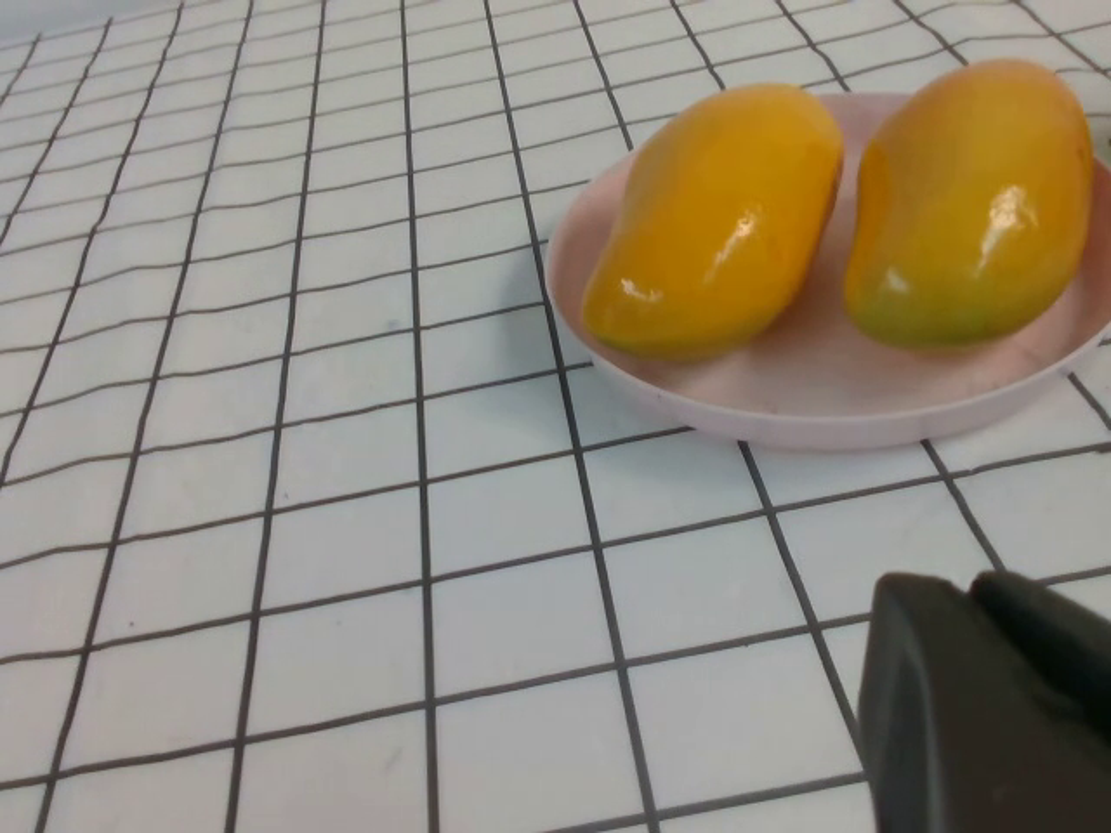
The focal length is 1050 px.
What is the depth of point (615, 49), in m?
0.513
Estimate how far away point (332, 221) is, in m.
0.440
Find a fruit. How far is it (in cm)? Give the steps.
Position in the image: (731, 190)
Endpoints: (627, 188), (811, 257)
Apparent span = sqrt((811 - 627)^2 + (257 - 188)^2) = 197 px
True span: about 6.0 cm
Depth = focal length * true span / apparent span = 1050 * 6.0 / 197 = 32.0 cm
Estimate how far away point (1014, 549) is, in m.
0.262
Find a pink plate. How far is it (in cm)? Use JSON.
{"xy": [811, 386], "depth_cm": 31.6}
